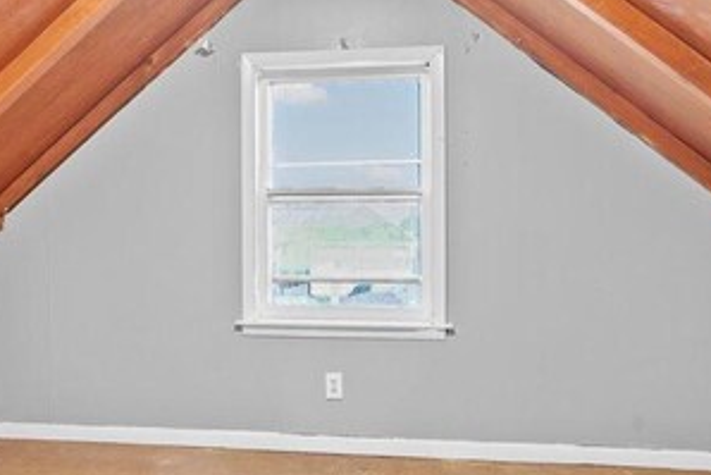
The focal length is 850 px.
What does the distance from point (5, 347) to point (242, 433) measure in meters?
1.23

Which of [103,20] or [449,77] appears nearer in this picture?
[103,20]

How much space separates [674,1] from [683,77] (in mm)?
326

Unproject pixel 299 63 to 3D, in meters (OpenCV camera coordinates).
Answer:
(-0.26, -0.79, 3.83)

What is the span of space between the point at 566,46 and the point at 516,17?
0.82 feet

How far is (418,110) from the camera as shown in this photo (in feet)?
12.7

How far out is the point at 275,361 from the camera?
12.8 feet

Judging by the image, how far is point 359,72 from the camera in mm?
3859

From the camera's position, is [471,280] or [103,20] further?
[471,280]

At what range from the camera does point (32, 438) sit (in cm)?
400

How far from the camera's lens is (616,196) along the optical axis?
12.3 ft

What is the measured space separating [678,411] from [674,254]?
2.23 ft

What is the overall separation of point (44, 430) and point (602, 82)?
9.85 feet

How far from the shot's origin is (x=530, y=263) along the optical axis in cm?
379

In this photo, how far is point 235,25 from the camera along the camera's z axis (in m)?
3.85

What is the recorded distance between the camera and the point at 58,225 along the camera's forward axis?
3983 millimetres

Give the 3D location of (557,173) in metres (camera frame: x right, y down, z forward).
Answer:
(0.86, -0.28, 3.76)

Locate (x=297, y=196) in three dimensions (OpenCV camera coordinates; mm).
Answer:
(-277, -187, 3899)

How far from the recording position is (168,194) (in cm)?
392

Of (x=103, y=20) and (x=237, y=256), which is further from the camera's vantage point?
(x=237, y=256)

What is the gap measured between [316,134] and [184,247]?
0.81 metres
